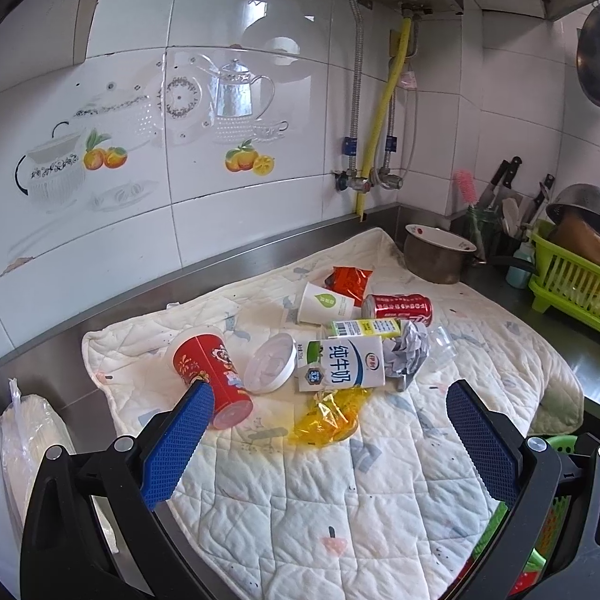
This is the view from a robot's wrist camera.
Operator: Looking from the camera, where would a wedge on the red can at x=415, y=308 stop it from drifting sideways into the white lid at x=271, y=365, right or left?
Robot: left
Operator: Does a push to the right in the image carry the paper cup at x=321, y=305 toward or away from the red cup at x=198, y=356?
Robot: away from
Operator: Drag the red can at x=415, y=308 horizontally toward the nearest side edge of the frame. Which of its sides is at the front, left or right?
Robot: right
